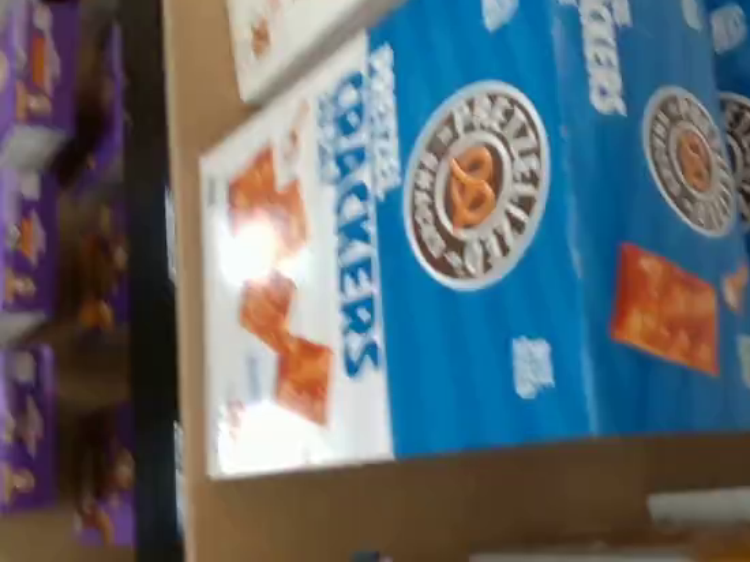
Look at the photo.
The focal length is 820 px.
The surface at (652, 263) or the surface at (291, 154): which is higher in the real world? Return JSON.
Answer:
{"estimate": "surface at (652, 263)"}
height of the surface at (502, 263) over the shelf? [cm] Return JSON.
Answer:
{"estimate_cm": 18.7}
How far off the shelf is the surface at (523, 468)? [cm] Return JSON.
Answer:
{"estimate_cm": 0.0}
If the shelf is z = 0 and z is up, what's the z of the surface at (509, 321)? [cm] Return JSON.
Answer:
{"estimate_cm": 18.7}
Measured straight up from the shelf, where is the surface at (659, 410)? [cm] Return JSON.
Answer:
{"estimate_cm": 21.6}
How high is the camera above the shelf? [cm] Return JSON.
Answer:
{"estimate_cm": 33.6}
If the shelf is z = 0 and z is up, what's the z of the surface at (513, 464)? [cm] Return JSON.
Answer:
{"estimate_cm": 0.0}
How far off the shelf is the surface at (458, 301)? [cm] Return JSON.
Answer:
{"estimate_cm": 16.9}
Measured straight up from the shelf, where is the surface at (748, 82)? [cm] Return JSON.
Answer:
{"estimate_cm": 19.9}
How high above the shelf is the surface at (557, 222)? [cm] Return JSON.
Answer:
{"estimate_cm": 20.7}
